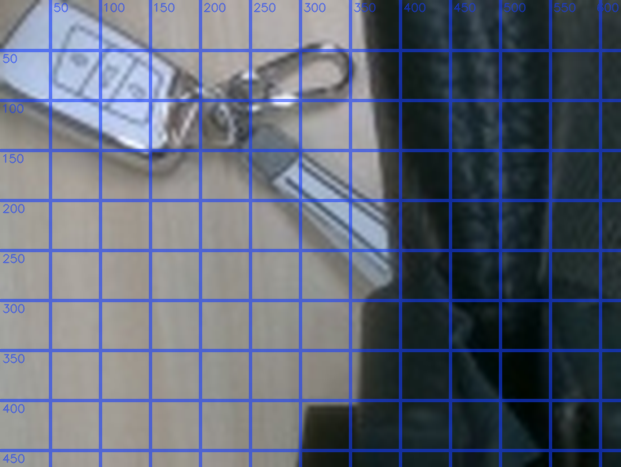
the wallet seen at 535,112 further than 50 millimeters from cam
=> Yes
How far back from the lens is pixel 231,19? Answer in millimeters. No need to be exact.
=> Along the camera's viewing axis, pixel 231,19 is 343 millimeters out.
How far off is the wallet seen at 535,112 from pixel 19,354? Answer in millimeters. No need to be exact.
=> The direct distance between pixel 19,354 and the wallet seen at 535,112 works out to 249 millimeters.
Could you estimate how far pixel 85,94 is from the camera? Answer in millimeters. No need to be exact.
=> The range from the camera to pixel 85,94 is 318 millimeters.
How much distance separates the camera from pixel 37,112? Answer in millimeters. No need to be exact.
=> In camera coordinates, pixel 37,112 has a depth of 319 millimeters.
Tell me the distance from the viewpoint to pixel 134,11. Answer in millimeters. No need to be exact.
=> From the viewpoint of this photo, pixel 134,11 is 344 millimeters away.
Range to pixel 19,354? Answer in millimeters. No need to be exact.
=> Along the camera's viewing axis, pixel 19,354 is 312 millimeters out.
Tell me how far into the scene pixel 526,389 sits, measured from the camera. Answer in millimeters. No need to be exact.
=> Seen from the camera, pixel 526,389 lies at a depth of 96 millimeters.
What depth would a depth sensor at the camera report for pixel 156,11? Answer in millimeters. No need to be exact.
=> The camera is separated from pixel 156,11 by 344 millimeters.
